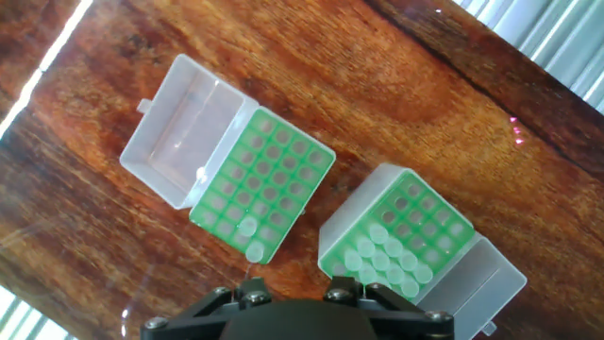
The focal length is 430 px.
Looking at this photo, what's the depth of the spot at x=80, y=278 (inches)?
Approx. 20.7 in.
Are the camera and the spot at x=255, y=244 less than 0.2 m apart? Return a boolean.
False
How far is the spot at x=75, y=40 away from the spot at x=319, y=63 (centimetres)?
Approx. 28.5 cm.
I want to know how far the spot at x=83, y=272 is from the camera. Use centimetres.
Approx. 52.4 cm.
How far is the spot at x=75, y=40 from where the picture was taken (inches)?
Approx. 19.6 in.
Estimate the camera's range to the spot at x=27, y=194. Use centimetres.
Approx. 51.5 cm.
